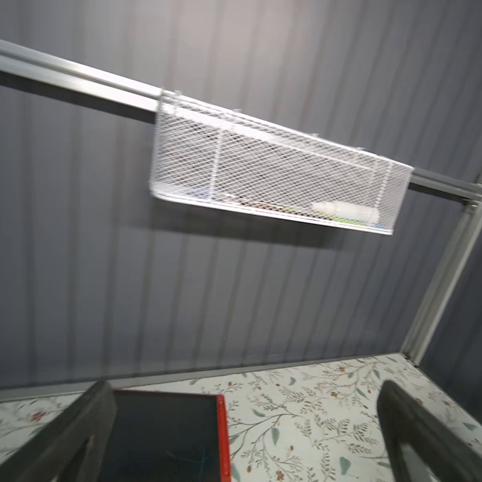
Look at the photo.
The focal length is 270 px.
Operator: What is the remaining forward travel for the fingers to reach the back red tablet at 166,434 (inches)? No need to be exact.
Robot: 7 in or so.
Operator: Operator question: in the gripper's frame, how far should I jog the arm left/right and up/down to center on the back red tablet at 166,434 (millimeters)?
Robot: Move the gripper 120 mm left and 355 mm down.
